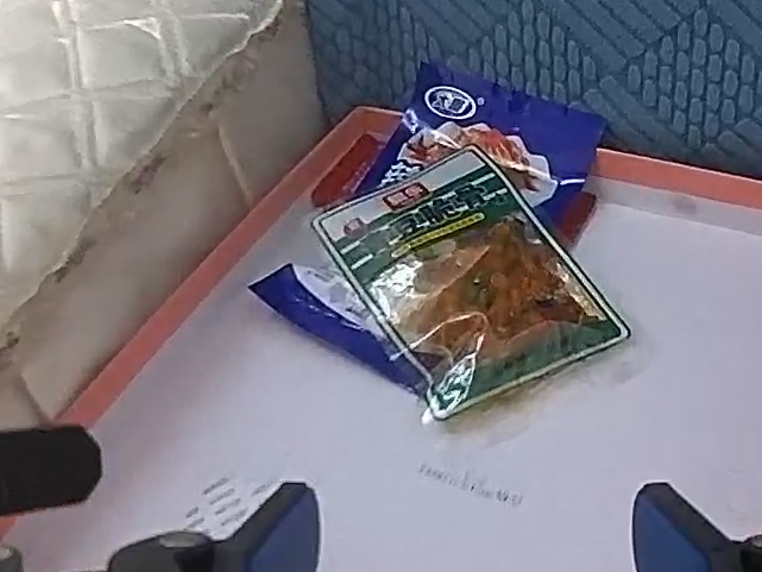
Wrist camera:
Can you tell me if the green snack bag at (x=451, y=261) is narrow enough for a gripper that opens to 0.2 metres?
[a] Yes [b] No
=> [a]
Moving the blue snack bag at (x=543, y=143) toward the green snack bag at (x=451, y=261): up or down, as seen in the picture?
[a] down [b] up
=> [a]
